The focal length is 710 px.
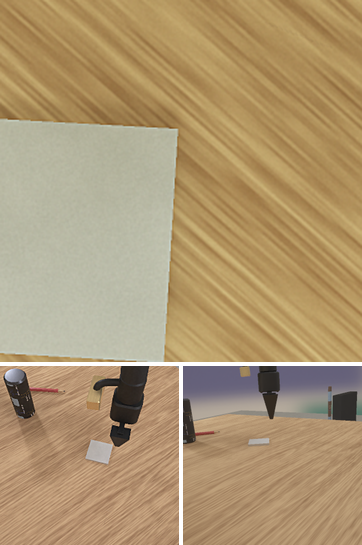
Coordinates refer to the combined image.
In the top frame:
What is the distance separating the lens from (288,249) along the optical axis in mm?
188

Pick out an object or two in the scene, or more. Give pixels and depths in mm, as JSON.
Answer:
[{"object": "tile", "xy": [54, 239], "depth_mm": 176}]

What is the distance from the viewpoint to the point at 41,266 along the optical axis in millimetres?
175

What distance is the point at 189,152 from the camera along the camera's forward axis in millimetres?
184

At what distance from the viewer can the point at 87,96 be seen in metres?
0.181

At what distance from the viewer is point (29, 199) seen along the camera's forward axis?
175 millimetres

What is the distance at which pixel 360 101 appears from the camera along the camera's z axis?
188 mm
